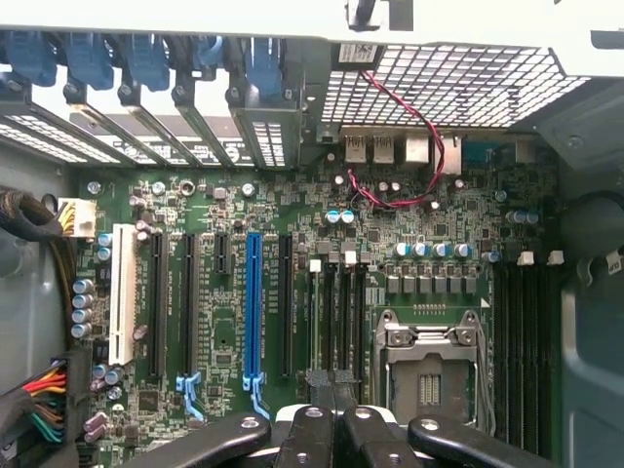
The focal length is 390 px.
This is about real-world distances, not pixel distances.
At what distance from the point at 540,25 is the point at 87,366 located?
0.921 feet

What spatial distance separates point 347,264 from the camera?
0.24m

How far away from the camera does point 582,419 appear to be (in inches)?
9.48

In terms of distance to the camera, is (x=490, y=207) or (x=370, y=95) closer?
(x=370, y=95)

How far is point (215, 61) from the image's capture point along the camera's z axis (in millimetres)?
140

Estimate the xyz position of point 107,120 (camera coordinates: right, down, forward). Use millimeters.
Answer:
(-89, -52, 166)

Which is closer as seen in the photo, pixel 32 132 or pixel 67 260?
pixel 32 132

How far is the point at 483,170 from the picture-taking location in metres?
0.26

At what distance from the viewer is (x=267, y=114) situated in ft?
0.50

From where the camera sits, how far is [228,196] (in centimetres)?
25.4

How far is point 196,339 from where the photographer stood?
24.7 centimetres

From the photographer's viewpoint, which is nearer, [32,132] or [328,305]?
[32,132]

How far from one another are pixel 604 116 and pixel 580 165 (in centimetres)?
3.9

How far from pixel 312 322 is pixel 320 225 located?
0.06 metres

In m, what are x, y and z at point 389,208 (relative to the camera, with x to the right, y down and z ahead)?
(0.052, -0.020, 0.254)

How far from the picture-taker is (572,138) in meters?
0.20

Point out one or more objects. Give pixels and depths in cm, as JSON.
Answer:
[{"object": "motherboard", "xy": [293, 273], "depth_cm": 25.2}]

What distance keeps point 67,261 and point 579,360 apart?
336 millimetres
